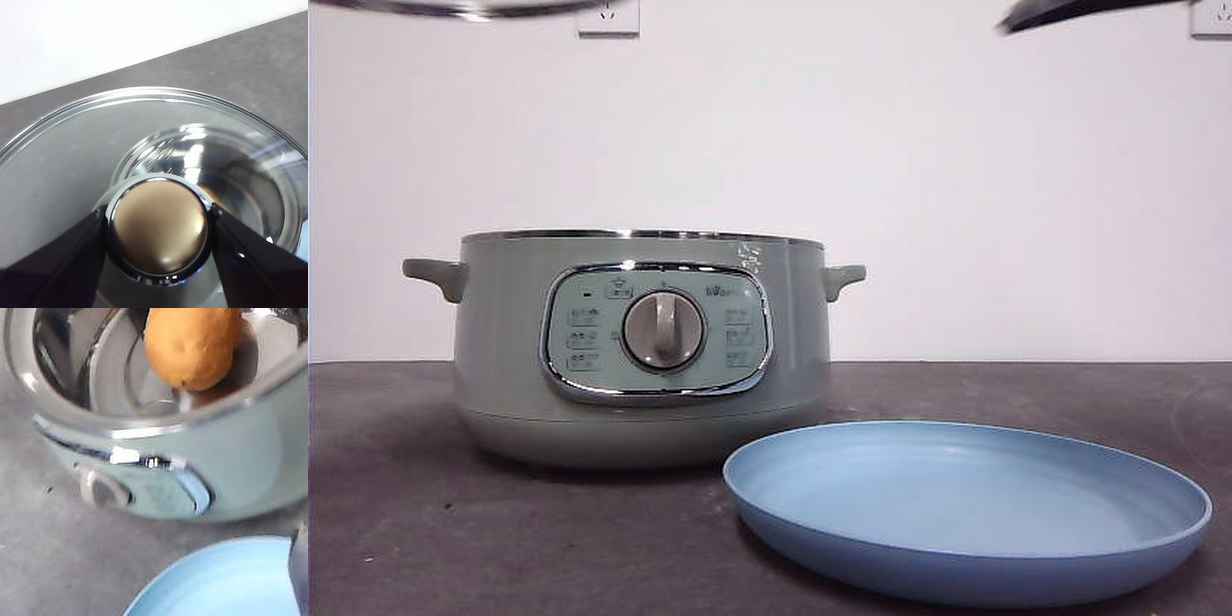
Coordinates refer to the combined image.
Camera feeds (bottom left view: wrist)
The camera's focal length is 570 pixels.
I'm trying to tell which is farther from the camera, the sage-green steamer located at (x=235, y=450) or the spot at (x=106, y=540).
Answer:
the spot at (x=106, y=540)
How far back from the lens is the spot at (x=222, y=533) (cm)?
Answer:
about 39.8cm
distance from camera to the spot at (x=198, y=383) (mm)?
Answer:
about 368mm
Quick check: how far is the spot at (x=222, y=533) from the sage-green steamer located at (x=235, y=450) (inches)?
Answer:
about 4.3in
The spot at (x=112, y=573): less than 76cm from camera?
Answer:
yes
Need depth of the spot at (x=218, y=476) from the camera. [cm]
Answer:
about 31.9cm
